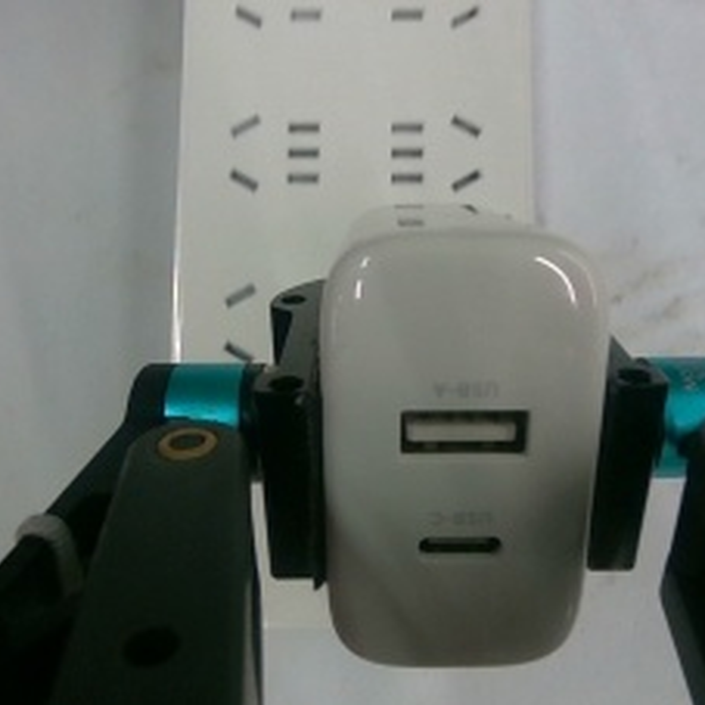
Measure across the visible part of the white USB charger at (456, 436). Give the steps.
Real span ≈ 3.3 cm
Edge pixels: (327, 436), (597, 436)
Span in the image = 597 - 327 = 270 px
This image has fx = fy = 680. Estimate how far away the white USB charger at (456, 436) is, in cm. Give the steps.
Distance from the camera = focal length × real span / span in the image = 680 × 3.3 / 270 = 8.3 cm
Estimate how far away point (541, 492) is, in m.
0.085
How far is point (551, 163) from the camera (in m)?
0.192
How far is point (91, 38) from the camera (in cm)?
19.7
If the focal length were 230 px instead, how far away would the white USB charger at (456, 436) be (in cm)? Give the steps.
Distance from the camera = focal length × real span / span in the image = 230 × 3.3 / 270 = 2.8 cm
